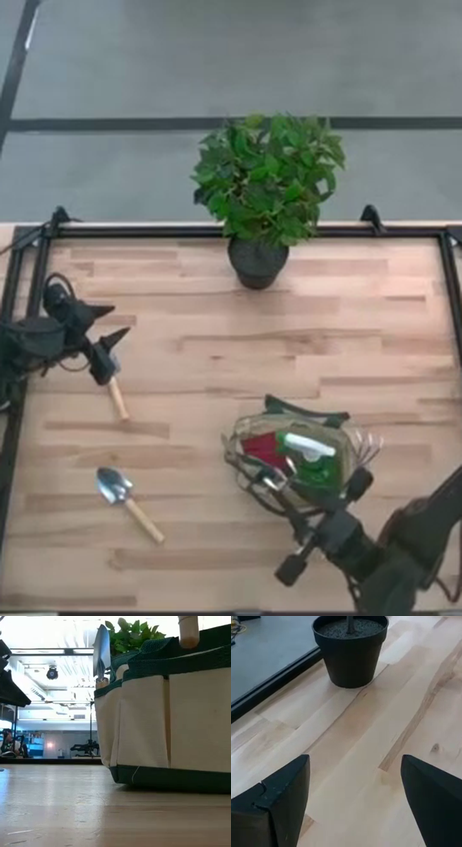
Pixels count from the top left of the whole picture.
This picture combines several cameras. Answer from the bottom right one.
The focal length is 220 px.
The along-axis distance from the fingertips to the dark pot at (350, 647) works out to 24 centimetres.
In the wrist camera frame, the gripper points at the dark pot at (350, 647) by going up.
